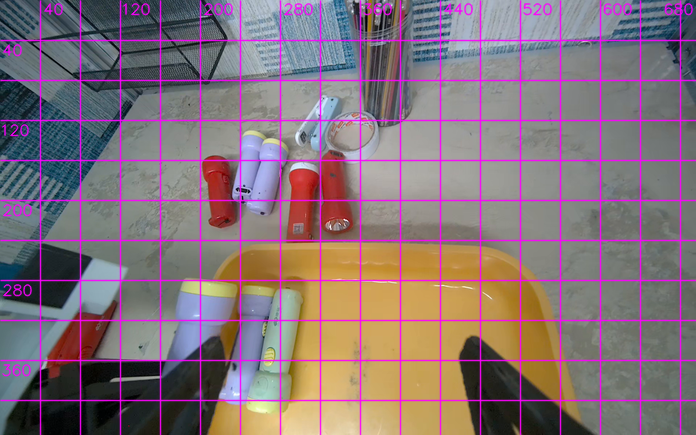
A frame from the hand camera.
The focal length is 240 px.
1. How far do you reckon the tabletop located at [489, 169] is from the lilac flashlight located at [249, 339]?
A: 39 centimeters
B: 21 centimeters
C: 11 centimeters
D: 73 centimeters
A
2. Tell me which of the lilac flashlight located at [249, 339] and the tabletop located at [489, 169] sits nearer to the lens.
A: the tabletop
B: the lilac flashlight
B
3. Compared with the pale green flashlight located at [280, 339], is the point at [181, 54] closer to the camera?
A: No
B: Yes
A
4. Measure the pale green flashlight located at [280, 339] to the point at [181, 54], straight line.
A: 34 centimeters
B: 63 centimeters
B
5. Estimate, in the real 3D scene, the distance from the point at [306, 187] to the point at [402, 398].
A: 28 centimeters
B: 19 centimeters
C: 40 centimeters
A
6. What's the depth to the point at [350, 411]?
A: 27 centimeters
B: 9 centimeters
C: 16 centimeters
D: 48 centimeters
A
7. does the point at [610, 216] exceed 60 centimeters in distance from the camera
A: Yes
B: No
B
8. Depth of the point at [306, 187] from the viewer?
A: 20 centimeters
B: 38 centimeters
B
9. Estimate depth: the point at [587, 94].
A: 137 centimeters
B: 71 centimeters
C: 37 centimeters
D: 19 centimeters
C
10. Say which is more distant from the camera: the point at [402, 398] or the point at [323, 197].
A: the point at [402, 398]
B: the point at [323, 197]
B
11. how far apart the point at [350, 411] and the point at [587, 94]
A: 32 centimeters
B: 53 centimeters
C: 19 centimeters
B
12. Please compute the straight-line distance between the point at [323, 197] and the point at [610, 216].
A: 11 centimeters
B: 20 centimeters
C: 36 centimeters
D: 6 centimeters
C
